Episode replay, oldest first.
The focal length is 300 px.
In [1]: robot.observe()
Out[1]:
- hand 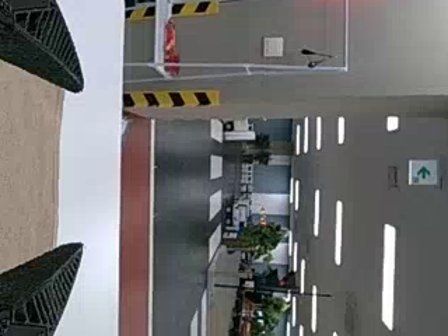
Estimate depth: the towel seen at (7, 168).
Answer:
It's 0.33 m away.
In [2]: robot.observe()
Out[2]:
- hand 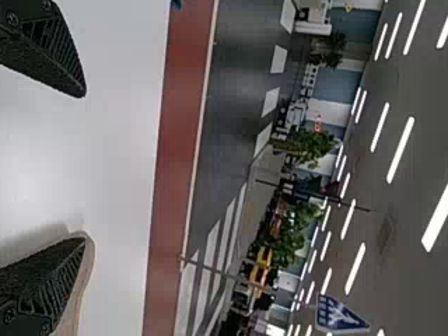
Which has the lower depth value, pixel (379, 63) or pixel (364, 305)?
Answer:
That's pixel (364, 305).
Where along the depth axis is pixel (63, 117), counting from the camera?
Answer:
Depth: 0.31 m.
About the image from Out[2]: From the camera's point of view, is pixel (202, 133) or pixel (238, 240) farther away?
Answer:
My answer is pixel (238, 240).
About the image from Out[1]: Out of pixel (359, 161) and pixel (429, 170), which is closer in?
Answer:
Pixel (429, 170) is closer.
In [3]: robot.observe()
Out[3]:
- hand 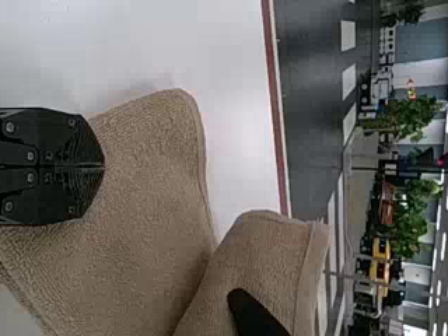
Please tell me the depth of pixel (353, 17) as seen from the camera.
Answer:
It's roughly 6.85 m from the lens.
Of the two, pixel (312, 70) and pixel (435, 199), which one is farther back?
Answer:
Pixel (435, 199), it's more distant.
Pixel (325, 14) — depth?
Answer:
The camera is 4.56 m from pixel (325, 14).
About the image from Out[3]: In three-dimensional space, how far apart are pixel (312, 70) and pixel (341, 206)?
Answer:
Roughly 3.19 m.
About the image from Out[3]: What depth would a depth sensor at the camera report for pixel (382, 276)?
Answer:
The camera is 7.80 m from pixel (382, 276).
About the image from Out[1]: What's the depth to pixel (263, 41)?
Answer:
Estimated at 2.04 m.
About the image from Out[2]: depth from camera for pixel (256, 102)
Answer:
Roughly 5.75 m.
